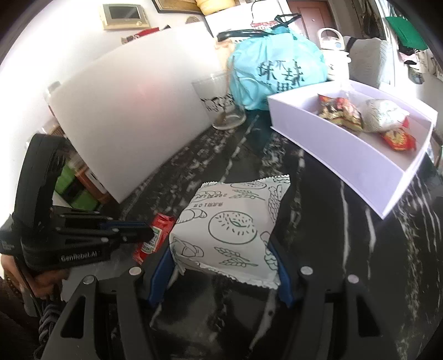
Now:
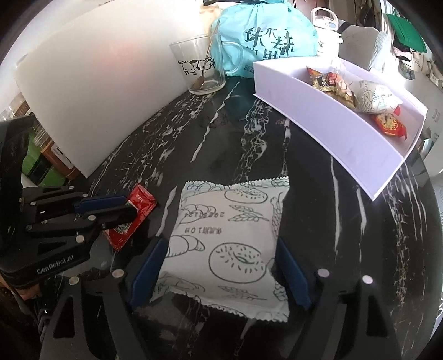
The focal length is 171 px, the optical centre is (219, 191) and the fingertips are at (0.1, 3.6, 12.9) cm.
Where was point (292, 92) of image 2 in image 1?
[302, 123]
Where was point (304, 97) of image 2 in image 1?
[313, 127]
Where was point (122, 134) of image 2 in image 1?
[152, 165]
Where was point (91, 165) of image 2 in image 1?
[123, 191]
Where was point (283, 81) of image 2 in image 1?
[294, 113]
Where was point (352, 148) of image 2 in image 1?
[359, 171]
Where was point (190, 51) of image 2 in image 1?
[211, 89]
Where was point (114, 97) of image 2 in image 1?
[144, 132]
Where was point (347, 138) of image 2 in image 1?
[353, 162]
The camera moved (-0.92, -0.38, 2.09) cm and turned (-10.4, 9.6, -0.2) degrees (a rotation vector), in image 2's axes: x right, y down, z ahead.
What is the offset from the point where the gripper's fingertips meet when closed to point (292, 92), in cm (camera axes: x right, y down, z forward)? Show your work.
Same point in image 1: (302, 123)
Lens distortion: too large to triangulate
Estimated depth ≈ 15.8 cm
Right of the camera ≈ 8.3 cm
Down from the camera ≈ -11.3 cm
From the fingertips = (right, down, depth) - fingertips = (8.3, -11.3, 15.8) - (0.1, 3.6, 12.9) = (8.2, -14.9, 2.9) cm
Between the fingers? no
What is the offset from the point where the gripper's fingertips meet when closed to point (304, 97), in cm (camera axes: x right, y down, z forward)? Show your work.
Same point in image 1: (313, 127)
Lens distortion: large, but it has little effect on this depth
Corrected for the turn = (313, 127) rotated by (10.4, -9.6, 0.2) degrees = (285, 96)
Parallax in x = 285 - 304 = -19 px
Pixels from centre = 285 - 219 = 66 px
Depth = (focal length * move right - pixels from centre * move ahead) / parallax = (171 * (-0.92) - 66 * 2.09) / (-19) = (-157.32 - 137.94) / (-19) = -295.26 / (-19) = 15.5 cm
Right of the camera ≈ 9.6 cm
Down from the camera ≈ -10.8 cm
From the fingertips = (right, down, depth) - fingertips = (9.6, -10.8, 15.5) - (0.1, 3.6, 12.9) = (9.5, -14.4, 2.6) cm
Between the fingers? no
